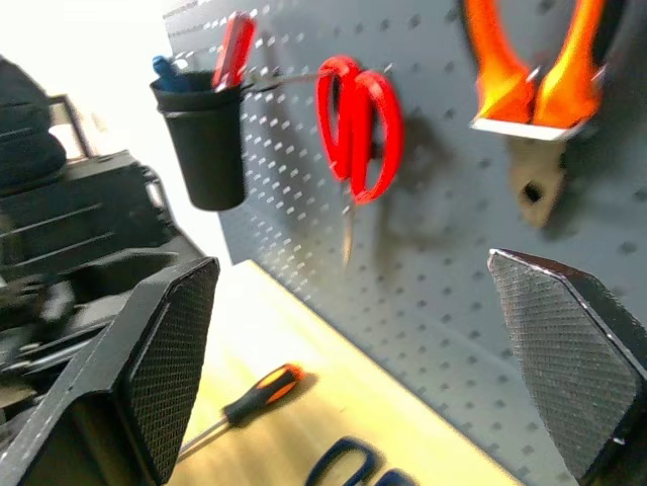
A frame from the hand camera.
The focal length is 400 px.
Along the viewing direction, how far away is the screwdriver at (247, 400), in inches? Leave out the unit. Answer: 14.6
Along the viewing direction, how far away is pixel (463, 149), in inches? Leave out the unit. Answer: 8.9
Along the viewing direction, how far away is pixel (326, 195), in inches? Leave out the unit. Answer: 14.6
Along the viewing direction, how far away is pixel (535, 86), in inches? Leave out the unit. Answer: 7.0
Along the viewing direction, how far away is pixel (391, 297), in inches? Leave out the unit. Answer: 13.8
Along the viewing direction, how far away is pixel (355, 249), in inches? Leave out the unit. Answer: 14.5
